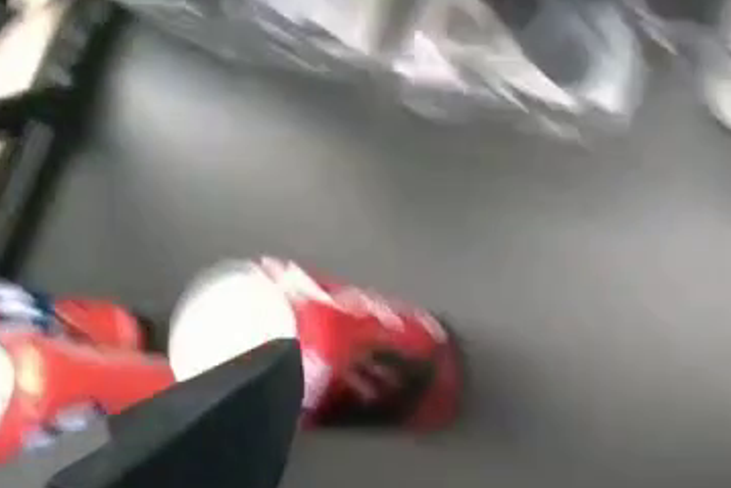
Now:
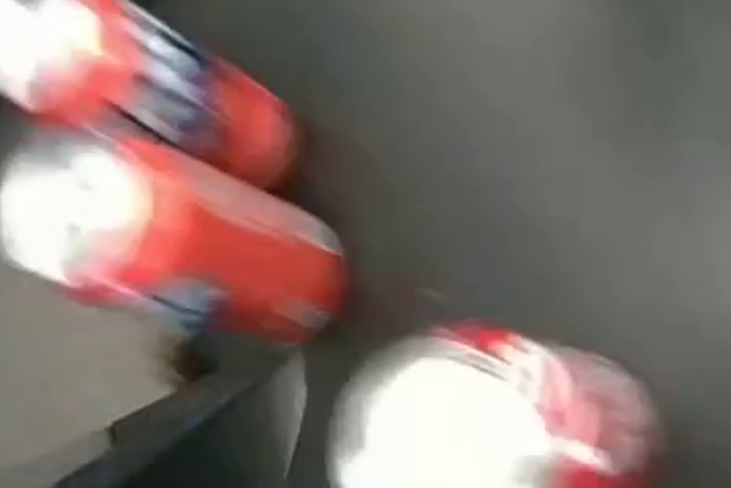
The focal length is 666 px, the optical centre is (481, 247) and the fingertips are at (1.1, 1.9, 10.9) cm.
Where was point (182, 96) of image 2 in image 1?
[32, 317]
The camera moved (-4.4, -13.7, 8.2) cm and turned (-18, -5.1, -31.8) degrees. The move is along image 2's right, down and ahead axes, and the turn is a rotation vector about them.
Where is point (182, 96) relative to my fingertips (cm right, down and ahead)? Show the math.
Same point in image 1: (32, 317)
Lens distortion: small
Corrected for the turn = (32, 317) rotated by (18, 5.1, 31.8) degrees = (171, -121)
Shift in y = -121 - 96 = -217 px
Pixels from centre = -121 - 247 = -368 px
Depth = (focal length * move down - pixels from centre * move ahead) / shift = (666 * (-13.7) - (-368) * 8.2) / (-217) = (-9124.2 - (-3017.6)) / (-217) = -6106.6 / (-217) = 28.1 cm
Right of the camera = (x - centre x) * depth / focal length = (182 - 481) * 28.1 / 666 = -12.6 cm
Down from the camera = (y - centre y) * depth / focal length = (96 - 247) * 28.1 / 666 = -6.4 cm
From the fingertips = (right, down, depth) - fingertips = (-12.6, -6.4, 28.1) - (1.1, 1.9, 10.9) = (-13.7, -8.3, 17.2) cm
Between the fingers? no
